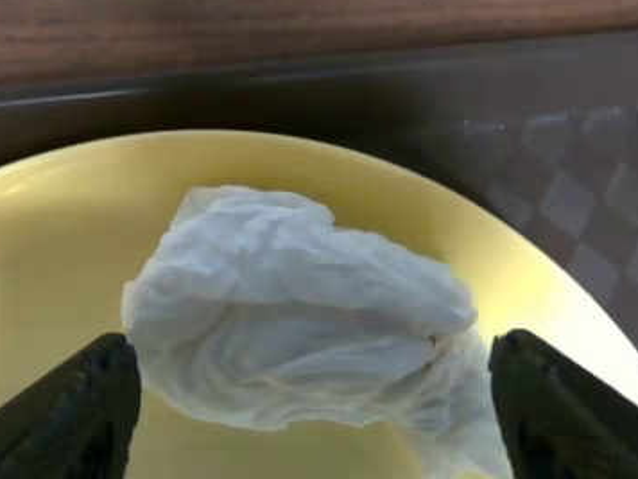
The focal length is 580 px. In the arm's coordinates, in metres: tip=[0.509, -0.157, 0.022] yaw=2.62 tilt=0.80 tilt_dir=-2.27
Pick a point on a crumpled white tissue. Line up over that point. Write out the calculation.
Crumpled white tissue: at (291, 307)
Going straight down, the gripper lands at: (305, 363)
Gap right in the picture ≈ -0.003 m
Gap up in the picture ≈ 0.009 m
Picture right, in the arm's axes = (cos(yaw), sin(yaw)) = (cos(2.62), sin(2.62)) = (-0.867, 0.498)
Picture up, in the arm's axes = (-sin(yaw), cos(yaw)) = (-0.498, -0.867)
Move = gap right × picture right + gap up × picture up = -0.003 × (-0.867, 0.498) + 0.009 × (-0.498, -0.867) = (-0.002, -0.009) m
Target = tip + move = (0.509, -0.157) + (-0.002, -0.009) = (0.507, -0.166) m
Length of the move = √((-0.002)² + (-0.009)²) = 0.009 m
Lined up before the move (within 0.02 m)? 0.009 < 0.02, so yes
